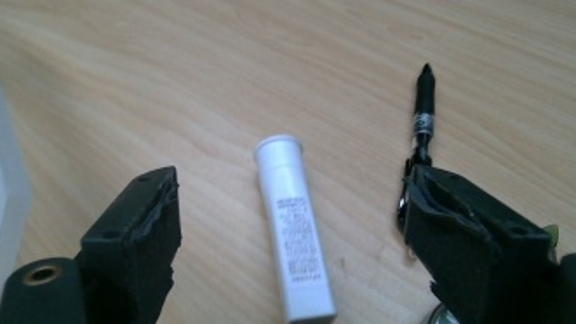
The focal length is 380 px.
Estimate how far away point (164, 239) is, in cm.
8.3
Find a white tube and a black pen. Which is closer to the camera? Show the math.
White tube: pixel (298, 249), depth ≈ 15.8 cm
Black pen: pixel (423, 122), depth ≈ 22.2 cm
Compare the depths: 15.8 < 22.2
Closer: white tube
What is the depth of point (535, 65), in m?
0.273
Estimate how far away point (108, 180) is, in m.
0.206
